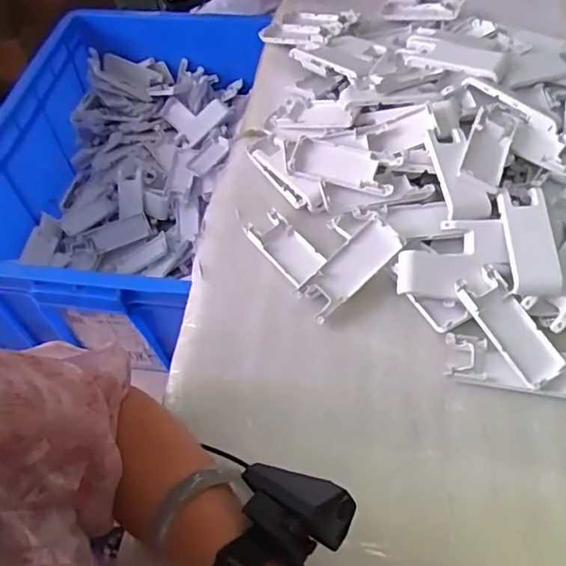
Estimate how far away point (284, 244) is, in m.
0.525
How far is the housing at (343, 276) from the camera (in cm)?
49.7
